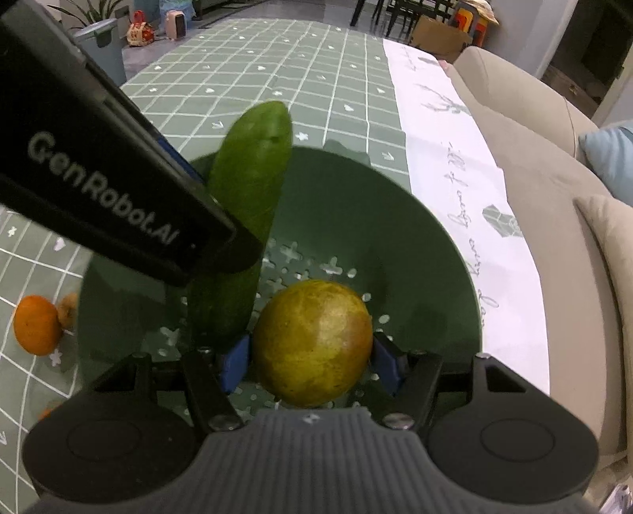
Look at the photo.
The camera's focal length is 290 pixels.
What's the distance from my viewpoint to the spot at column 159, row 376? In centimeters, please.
8.0
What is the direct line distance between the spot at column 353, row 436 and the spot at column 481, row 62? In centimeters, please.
87.8
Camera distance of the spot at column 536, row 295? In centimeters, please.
24.3
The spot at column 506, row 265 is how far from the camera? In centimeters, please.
25.7
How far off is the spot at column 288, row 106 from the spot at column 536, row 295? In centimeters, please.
36.4
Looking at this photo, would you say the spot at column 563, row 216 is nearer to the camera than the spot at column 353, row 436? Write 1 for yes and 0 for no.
0
